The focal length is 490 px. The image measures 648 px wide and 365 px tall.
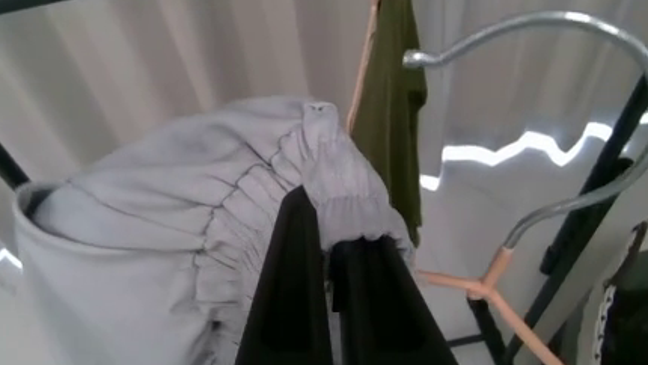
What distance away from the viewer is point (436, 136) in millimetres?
1488

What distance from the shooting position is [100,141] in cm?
128.8

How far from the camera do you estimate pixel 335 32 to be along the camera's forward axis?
119.6 centimetres

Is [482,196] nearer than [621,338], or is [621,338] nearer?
[621,338]

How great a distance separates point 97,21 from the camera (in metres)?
1.065

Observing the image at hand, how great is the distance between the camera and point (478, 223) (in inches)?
59.18

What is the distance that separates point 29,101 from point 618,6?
4.739ft

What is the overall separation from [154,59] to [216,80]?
0.157 m

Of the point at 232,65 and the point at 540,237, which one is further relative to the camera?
the point at 540,237

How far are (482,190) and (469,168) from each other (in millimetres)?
98

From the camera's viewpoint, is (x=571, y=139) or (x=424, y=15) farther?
(x=571, y=139)

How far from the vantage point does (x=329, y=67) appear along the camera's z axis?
1.263 meters

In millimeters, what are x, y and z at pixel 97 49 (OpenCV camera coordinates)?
(-530, -312, 1119)

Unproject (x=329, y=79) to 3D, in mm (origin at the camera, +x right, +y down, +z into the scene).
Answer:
(11, -265, 1292)

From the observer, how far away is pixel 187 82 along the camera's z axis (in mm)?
1226

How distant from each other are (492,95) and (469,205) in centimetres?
33.2

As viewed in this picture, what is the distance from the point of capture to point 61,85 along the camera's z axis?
1136 mm

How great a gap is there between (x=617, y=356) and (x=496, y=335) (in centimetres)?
27.2

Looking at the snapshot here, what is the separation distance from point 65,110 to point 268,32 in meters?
0.546

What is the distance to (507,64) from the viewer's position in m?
1.376

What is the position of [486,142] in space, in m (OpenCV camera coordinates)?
(0.505, -0.123, 1.606)
